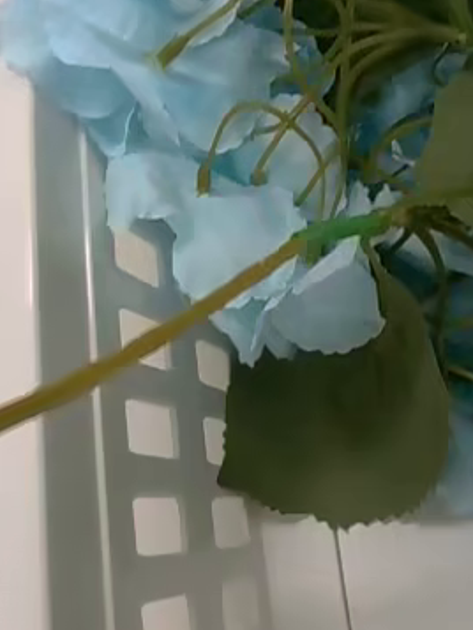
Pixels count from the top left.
(1) distance the blue flowers seen at 184,76 and the spot at 272,528
Solution: 14.3cm
(2) For the spot at 235,489 and the spot at 166,55, whose distance to the camera is larger?
Solution: The spot at 235,489
(3) How far does the blue flowers seen at 184,76 lie from the point of view of this shot?
Solution: 18.9cm
(4) Depth reading at the spot at 103,217?
Solution: 19.0cm
(5) Judging from the image, how far is the spot at 166,55 from the spot at 288,475?
Solution: 12.4cm
(6) Is the spot at 272,528 out past 40cm from the camera? Write 1 for yes and 0 for no.
Solution: 0
